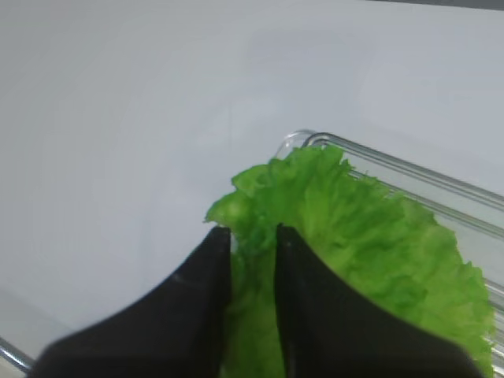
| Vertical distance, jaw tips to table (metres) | 0.098 |
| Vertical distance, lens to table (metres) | 0.216 |
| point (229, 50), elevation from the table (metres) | 0.000 |
